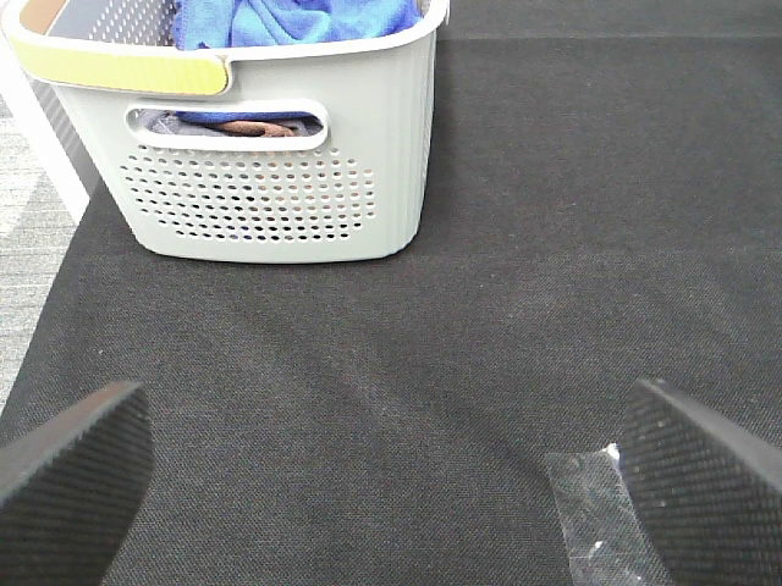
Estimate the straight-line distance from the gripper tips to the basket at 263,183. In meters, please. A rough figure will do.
I'd put it at 0.31 m.
